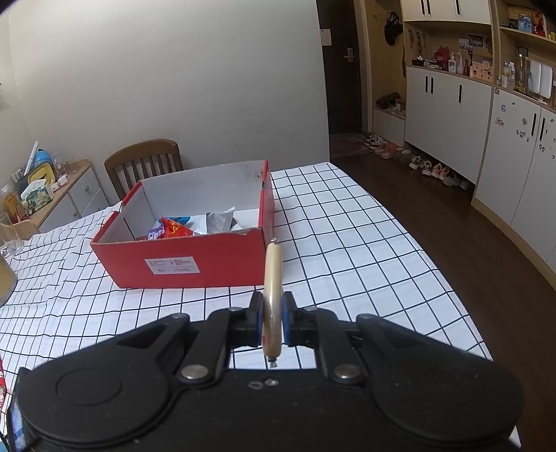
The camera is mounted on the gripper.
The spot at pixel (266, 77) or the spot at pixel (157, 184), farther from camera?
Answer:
spot at pixel (266, 77)
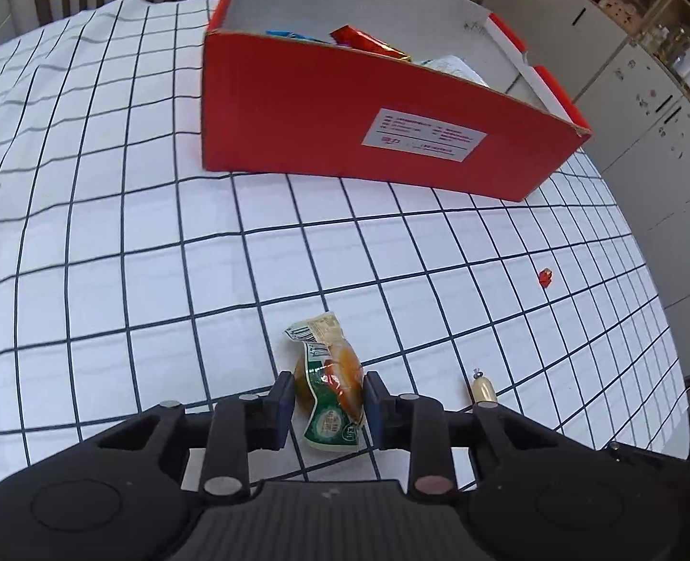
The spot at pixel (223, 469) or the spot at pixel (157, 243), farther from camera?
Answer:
spot at pixel (157, 243)
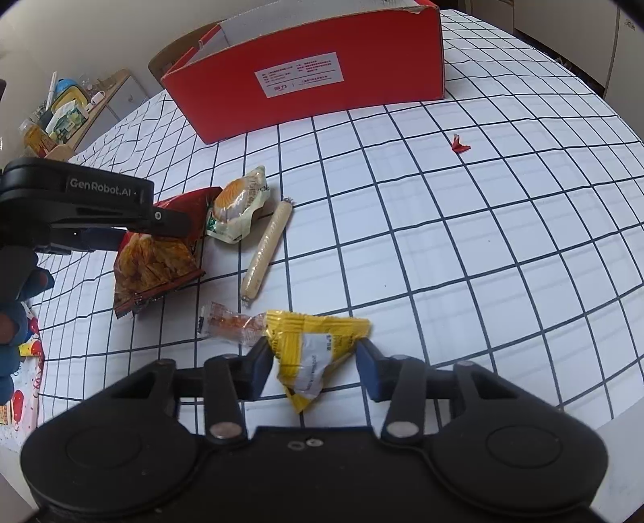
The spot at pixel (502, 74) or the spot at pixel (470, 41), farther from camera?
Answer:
spot at pixel (470, 41)
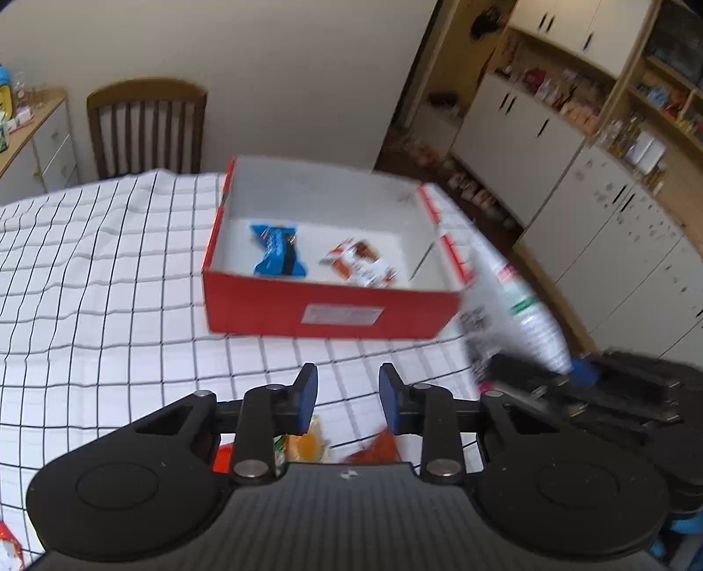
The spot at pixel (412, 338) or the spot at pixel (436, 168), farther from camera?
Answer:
spot at pixel (436, 168)
